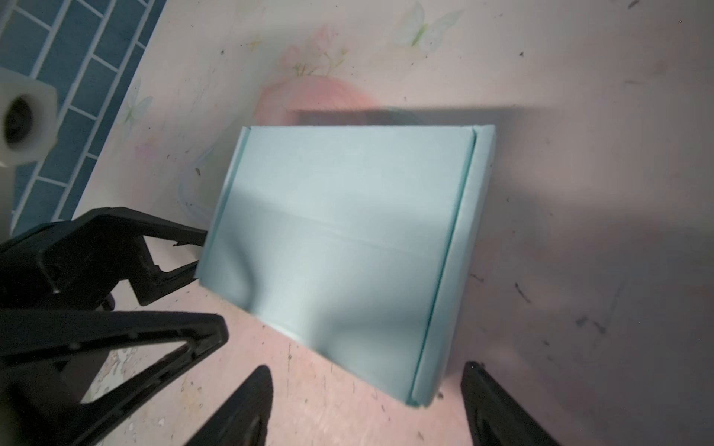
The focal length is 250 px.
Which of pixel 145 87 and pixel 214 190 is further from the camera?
pixel 145 87

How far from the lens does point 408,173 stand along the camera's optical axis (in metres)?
0.109

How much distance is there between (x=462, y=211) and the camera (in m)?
0.096

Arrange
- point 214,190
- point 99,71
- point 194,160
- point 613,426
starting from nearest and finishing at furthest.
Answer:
point 613,426, point 214,190, point 194,160, point 99,71

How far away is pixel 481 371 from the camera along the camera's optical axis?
0.088 meters

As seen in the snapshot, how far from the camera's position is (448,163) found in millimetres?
102

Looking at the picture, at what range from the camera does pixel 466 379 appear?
90 mm

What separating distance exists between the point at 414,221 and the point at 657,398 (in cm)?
10.5

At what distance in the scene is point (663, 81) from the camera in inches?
4.30

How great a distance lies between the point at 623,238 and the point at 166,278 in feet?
0.865

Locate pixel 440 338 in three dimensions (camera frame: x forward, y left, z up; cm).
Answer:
(9.0, -2.7, -3.5)

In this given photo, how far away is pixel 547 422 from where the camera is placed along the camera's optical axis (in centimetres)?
10.2

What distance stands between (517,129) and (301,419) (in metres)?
0.197

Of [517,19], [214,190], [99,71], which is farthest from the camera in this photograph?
[99,71]

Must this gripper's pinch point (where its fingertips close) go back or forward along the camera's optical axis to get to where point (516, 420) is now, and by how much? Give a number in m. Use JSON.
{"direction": "back", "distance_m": 0.028}

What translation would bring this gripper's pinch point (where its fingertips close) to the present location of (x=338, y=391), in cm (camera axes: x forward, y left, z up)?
(5.1, 1.3, -3.5)

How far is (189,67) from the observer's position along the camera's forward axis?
34.0 cm

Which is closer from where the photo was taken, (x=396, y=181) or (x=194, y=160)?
(x=396, y=181)

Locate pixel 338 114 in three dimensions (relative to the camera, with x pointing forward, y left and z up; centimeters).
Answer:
(19.3, 1.8, 8.5)

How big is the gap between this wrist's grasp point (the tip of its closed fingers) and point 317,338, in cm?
2.7

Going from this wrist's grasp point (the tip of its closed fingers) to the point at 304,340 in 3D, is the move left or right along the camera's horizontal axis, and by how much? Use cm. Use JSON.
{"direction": "left", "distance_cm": 2.6}

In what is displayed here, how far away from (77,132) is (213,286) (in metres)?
0.556

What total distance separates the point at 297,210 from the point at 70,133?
1.954ft

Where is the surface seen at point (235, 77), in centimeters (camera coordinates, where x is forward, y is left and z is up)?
(27.8, 14.1, 16.1)

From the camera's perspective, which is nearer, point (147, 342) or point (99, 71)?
point (147, 342)

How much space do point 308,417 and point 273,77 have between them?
0.877 ft

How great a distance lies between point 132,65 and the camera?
48.2 centimetres
